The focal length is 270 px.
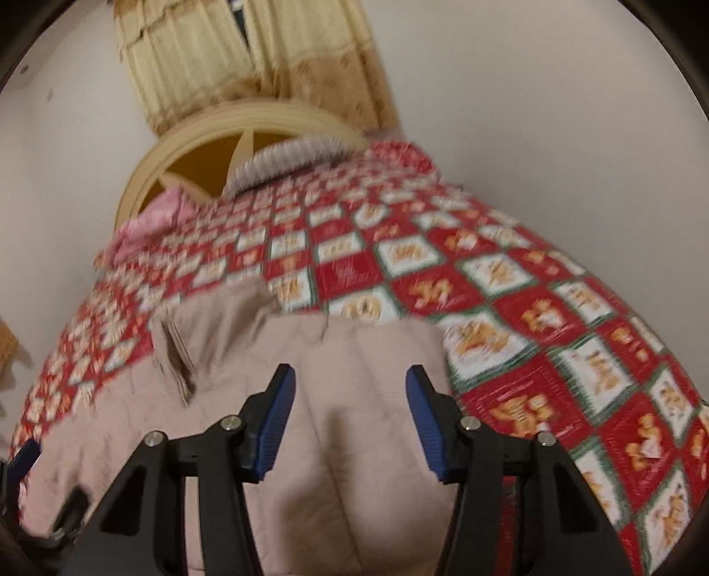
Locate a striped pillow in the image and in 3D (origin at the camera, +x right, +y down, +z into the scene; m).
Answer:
[284,160], at (-0.286, -0.654, 1.113)

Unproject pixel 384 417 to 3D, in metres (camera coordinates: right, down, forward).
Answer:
(0.028, 0.083, 0.185)

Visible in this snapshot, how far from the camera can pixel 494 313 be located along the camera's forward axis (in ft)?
0.876

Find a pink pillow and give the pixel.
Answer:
(146, 222)

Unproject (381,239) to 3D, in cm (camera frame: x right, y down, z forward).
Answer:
(6.1, -10.9, 45.8)

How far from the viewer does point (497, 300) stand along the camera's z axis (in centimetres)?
28.2

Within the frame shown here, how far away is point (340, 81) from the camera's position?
1.193 metres

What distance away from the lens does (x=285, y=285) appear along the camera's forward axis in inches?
16.51

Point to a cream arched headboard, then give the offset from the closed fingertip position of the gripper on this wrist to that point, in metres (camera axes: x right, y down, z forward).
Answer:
[213,155], offset (-0.775, -0.889, 1.154)

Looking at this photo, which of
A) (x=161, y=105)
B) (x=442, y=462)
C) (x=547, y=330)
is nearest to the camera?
(x=442, y=462)

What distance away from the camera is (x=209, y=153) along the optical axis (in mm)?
1270

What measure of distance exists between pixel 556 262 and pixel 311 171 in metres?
1.101

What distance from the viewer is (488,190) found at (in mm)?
1471

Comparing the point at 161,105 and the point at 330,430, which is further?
the point at 161,105

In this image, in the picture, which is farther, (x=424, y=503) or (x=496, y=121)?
(x=496, y=121)

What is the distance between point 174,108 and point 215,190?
2.138ft

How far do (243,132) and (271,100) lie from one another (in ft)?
0.822

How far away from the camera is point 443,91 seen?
130.4 centimetres

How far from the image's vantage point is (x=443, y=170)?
165.6cm

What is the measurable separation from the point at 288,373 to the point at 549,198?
1440 millimetres
